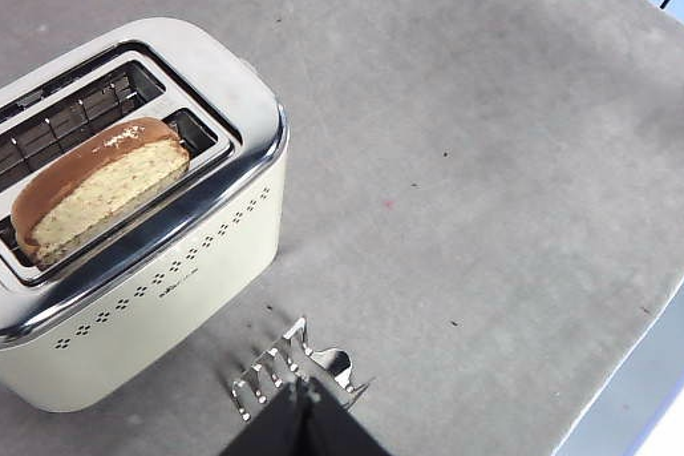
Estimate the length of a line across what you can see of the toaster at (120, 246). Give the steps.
Actual span ≈ 21.6 cm
Edge pixels: (11, 82), (182, 338)
Apparent span = √((182 − 11)² + (338 − 82)²) = 308 px
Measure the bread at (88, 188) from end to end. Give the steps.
Actual span ≈ 10.0 cm
Edge pixels: (16, 237), (174, 132)
Apparent span = √((174 − 16)² + (237 − 132)²) = 190 px
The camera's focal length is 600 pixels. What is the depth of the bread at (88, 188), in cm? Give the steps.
Depth = focal length × actual span / apparent span = 600 × 10.0 / 190 = 31.6 cm
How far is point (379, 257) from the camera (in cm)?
56.6
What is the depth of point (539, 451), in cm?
50.0
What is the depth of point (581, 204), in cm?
60.9
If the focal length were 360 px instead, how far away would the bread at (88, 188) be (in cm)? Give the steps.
Depth = focal length × actual span / apparent span = 360 × 10.0 / 190 = 18.9 cm
